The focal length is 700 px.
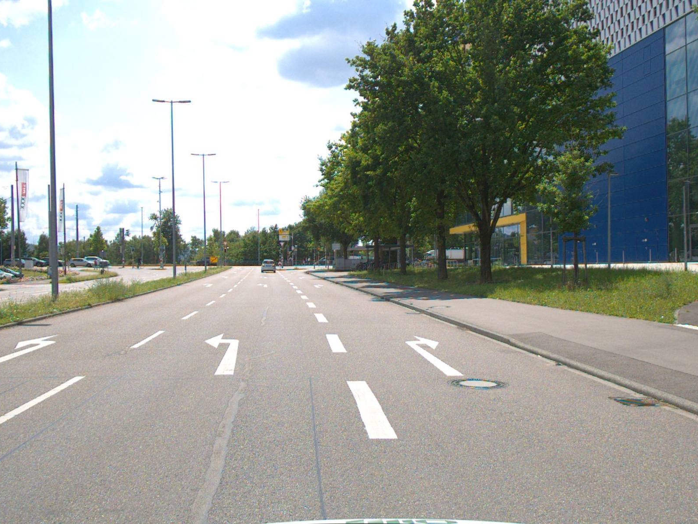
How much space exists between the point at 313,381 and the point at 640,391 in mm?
4060

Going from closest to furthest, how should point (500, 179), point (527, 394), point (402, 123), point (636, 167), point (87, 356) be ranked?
point (527, 394) < point (87, 356) < point (500, 179) < point (402, 123) < point (636, 167)

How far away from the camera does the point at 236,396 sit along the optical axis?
8076 millimetres

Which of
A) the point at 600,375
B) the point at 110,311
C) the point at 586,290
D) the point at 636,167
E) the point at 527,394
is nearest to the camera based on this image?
the point at 527,394

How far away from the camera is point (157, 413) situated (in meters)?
7.11

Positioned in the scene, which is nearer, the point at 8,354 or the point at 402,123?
the point at 8,354

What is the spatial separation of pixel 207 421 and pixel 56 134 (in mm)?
18321

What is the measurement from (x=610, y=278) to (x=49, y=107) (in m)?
20.5

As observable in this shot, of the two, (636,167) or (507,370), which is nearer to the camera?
(507,370)

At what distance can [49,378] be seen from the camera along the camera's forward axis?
931 centimetres

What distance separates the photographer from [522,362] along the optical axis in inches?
440

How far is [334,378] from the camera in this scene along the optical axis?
9.34m

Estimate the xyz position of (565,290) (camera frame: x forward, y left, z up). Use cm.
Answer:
(2353, -727, -91)

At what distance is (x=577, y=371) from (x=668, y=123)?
42635 millimetres

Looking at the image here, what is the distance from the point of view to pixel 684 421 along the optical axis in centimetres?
697

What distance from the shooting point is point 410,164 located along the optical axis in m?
37.2

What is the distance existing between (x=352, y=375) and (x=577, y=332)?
6363 mm

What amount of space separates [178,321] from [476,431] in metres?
12.6

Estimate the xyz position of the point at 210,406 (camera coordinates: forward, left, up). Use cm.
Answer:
(741, 145, -144)

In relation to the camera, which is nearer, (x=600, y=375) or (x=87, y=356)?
(x=600, y=375)

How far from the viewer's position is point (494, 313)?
63.8 ft

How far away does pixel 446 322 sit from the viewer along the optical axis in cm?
1897

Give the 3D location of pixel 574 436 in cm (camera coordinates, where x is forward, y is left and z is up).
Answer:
(622, -200, -147)
